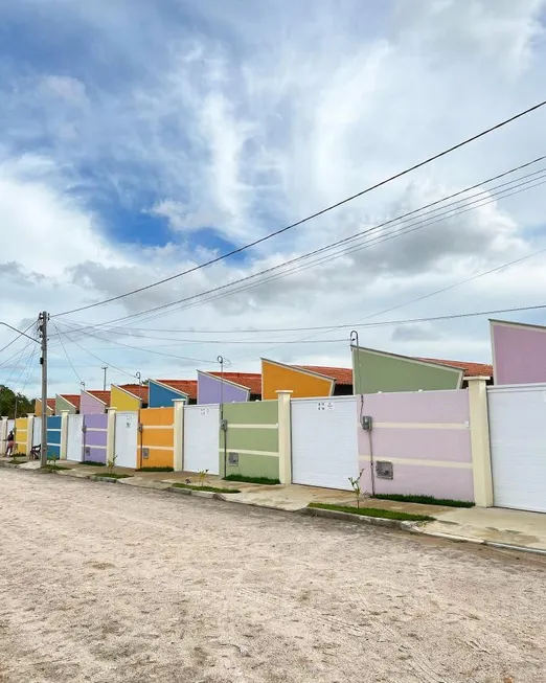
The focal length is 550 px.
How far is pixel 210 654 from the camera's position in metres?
4.71

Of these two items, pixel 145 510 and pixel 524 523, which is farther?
pixel 145 510

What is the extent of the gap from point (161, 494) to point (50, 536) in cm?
701

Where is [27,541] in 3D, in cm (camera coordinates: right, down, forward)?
(-427, 348, 955)

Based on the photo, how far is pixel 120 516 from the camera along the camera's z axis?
12.2m

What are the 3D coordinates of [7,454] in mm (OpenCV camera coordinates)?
(-20146, 8583, 41688)

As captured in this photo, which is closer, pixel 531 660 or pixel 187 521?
pixel 531 660

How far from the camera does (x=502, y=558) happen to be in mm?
8234

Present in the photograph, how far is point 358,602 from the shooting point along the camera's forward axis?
601 centimetres

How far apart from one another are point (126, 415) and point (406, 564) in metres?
21.9

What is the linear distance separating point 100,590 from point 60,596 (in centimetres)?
46

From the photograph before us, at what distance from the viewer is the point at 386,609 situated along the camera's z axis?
5812mm

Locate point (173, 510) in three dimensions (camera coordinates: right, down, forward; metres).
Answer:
(-2.37, 4.02, 13.03)

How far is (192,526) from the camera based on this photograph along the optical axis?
35.3ft

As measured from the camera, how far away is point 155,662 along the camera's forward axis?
4.59 meters

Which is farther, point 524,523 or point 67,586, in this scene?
point 524,523

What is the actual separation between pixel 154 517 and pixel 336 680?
8432 mm

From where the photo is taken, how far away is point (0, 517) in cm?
1224

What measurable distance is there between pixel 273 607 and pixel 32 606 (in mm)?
2678

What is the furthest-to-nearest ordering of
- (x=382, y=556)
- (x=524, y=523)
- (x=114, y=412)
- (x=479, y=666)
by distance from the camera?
(x=114, y=412) → (x=524, y=523) → (x=382, y=556) → (x=479, y=666)

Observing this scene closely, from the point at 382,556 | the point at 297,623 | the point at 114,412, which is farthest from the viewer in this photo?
the point at 114,412

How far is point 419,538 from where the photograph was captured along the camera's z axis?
9.84 metres

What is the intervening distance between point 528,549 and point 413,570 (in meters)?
2.41
